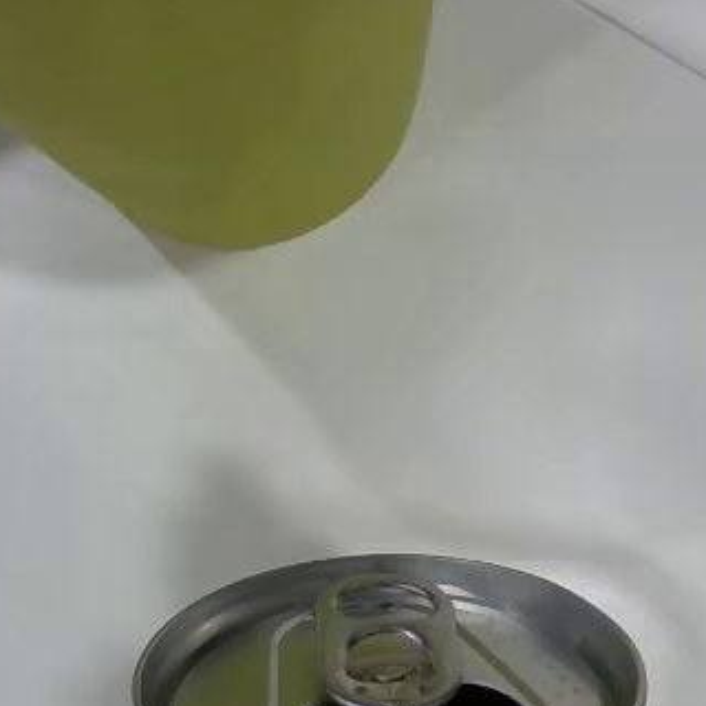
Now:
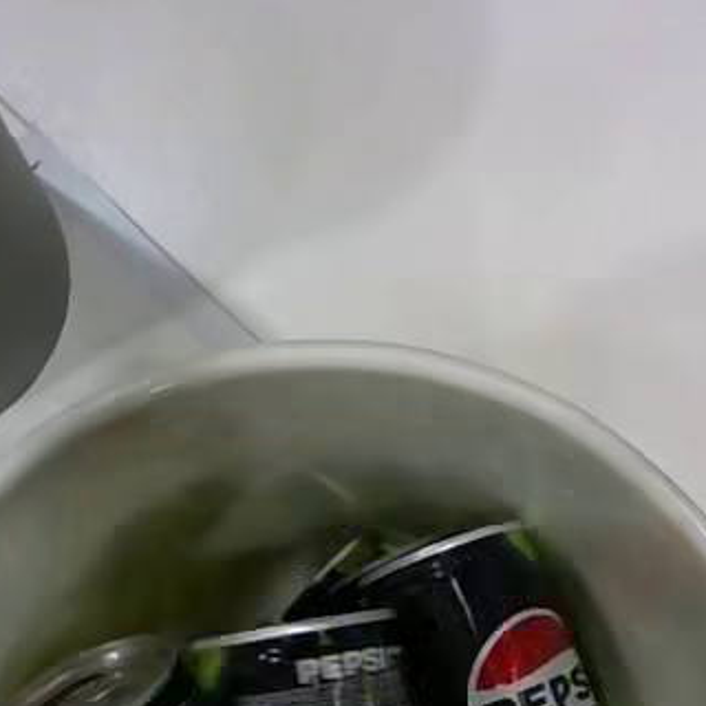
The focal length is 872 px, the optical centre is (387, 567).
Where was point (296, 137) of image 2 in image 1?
out of view
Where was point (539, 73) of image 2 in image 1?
out of view
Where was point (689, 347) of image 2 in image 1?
out of view
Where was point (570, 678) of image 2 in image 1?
out of view
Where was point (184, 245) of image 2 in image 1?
out of view
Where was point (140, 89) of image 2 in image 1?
out of view
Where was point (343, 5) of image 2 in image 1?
out of view
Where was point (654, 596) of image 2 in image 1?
out of view
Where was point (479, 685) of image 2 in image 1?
out of view
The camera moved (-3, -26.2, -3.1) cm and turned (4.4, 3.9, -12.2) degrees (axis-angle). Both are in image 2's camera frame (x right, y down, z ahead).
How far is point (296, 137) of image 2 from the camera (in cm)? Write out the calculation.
In image 1: out of view, so can't triangulate
Depth by eye ~ 41.6 cm
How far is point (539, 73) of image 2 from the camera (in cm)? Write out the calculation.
In image 1: out of view, so can't triangulate
Depth by eye ~ 42.0 cm
